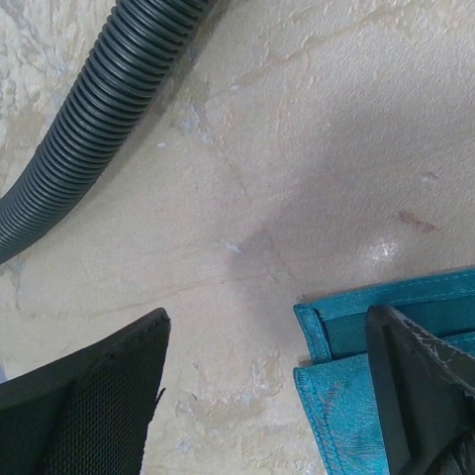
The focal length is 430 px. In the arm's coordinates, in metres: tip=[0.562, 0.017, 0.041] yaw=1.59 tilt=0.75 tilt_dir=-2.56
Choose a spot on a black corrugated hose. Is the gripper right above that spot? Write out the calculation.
Black corrugated hose: pixel (142, 42)
Going straight down, the gripper lands at: (298, 296)
Error right in the picture ≈ -0.045 m
Error up in the picture ≈ 0.091 m
Picture right, in the arm's axes = (cos(yaw), sin(yaw)) = (cos(1.59), sin(1.59)) = (-0.019, 1.000)
Picture up, in the arm's axes = (-sin(yaw), cos(yaw)) = (-1.000, -0.019)
Move = error right × picture right + error up × picture up = -0.045 × (-0.019, 1.000) + 0.091 × (-1.000, -0.019) = (-0.090, -0.047) m
Target = tip + move = (0.562, 0.017) + (-0.090, -0.047) = (0.472, -0.030) m
Length of the move = √((-0.090)² + (-0.047)²) = 0.102 m
Lined up (within 0.02 m)? 0.102 ≥ 0.02, so no
